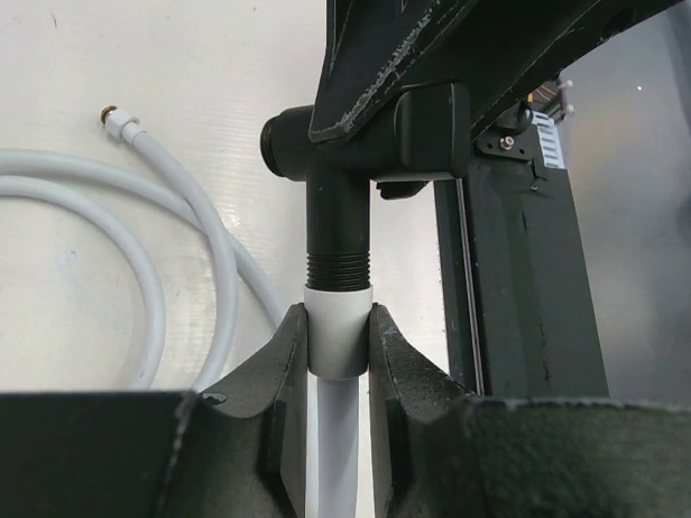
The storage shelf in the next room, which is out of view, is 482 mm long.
How far is the small metal fitting at pixel column 110, row 114 from me, looking through this camera? In m, please. Leave out the unit.
0.352
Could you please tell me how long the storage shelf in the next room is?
482 mm
Can you see whether the black T-shaped connector at pixel column 339, row 219 or point column 303, row 376 is farther from the camera?
black T-shaped connector at pixel column 339, row 219
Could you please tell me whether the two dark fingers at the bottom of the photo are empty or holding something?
Holding something
Report the point-to-point distance between the small metal fitting at pixel column 110, row 114 and the black T-shaped connector at pixel column 339, row 219. In m, please. Leave out the unit.
0.305
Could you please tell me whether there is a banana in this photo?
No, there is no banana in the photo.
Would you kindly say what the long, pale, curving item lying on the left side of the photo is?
It is a flexible white hose.
